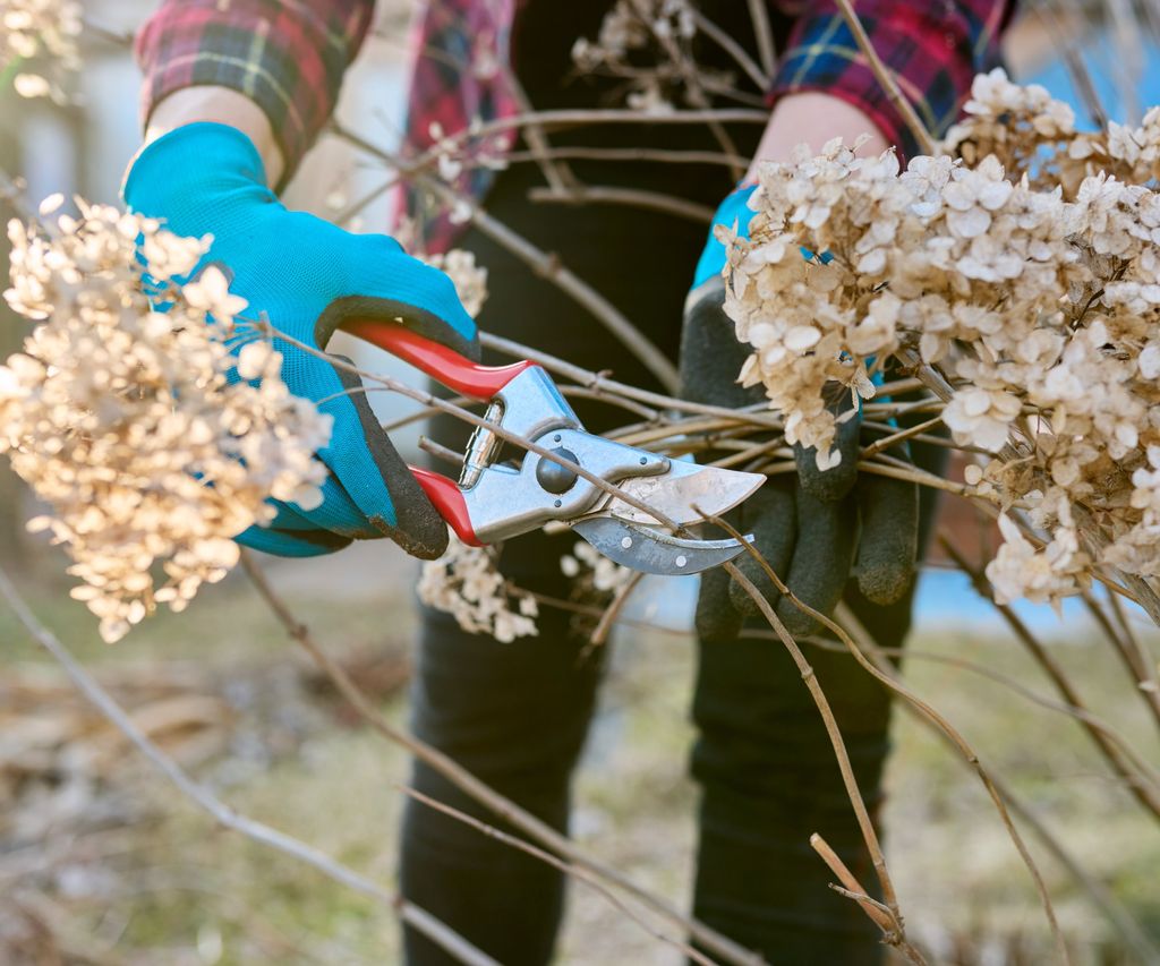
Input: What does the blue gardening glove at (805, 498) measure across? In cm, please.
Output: 10.2 centimeters
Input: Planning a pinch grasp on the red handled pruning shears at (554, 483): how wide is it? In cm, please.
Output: 6.1 centimeters
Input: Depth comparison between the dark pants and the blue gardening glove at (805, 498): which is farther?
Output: the dark pants
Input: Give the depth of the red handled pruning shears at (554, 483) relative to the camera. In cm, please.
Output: 70.9 centimeters
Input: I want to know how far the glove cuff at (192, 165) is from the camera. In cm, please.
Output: 76.1 centimeters
